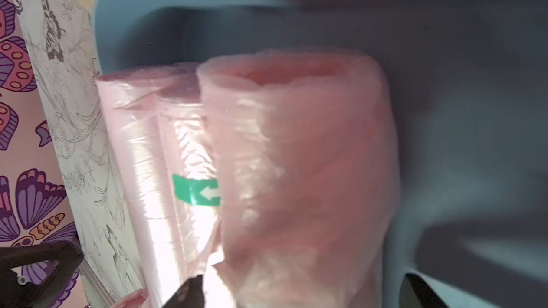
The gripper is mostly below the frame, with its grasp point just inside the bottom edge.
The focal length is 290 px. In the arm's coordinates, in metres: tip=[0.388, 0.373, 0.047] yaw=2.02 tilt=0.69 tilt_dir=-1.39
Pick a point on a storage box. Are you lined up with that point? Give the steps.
Storage box: pixel (524, 53)
Going straight down, the gripper lands at: (304, 296)
Gap right in the image ≈ 0.043 m
Gap up in the image ≈ 0.073 m
Image right, in the arm's axes = (cos(yaw), sin(yaw)) = (cos(2.02), sin(2.02)) = (-0.434, 0.901)
Image up, in the arm's axes = (-sin(yaw), cos(yaw)) = (-0.901, -0.434)
Move = gap right * image right + gap up * image up = 0.043 * (-0.434, 0.901) + 0.073 * (-0.901, -0.434) = (-0.084, 0.007) m
Goal = tip + move = (0.388, 0.373) + (-0.084, 0.007) = (0.304, 0.380) m
Length of the move = sqrt((-0.084)^2 + 0.007^2) = 0.084 m
Lined up (within 0.02 m)? 0.084 >= 0.02, so no
